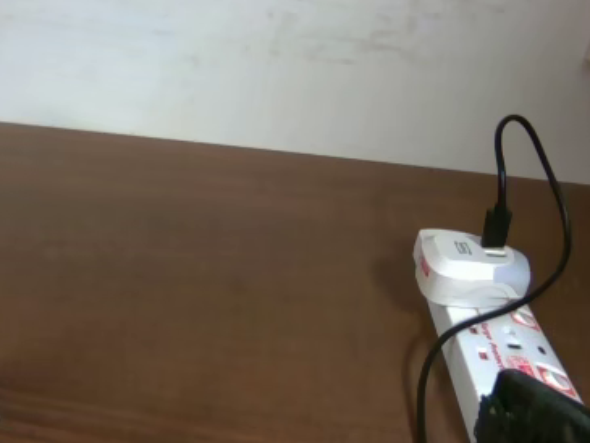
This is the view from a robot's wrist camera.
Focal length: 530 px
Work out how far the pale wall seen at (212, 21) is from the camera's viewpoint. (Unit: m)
Approx. 0.548 metres.
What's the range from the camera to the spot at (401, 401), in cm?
Approx. 32.6 centimetres.
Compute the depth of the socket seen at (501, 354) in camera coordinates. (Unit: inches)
Approx. 13.2 inches.
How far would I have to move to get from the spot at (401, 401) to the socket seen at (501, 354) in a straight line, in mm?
Approx. 68 millimetres.
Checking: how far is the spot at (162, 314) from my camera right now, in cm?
Approx. 35.9 centimetres.
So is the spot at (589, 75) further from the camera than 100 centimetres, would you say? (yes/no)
No.
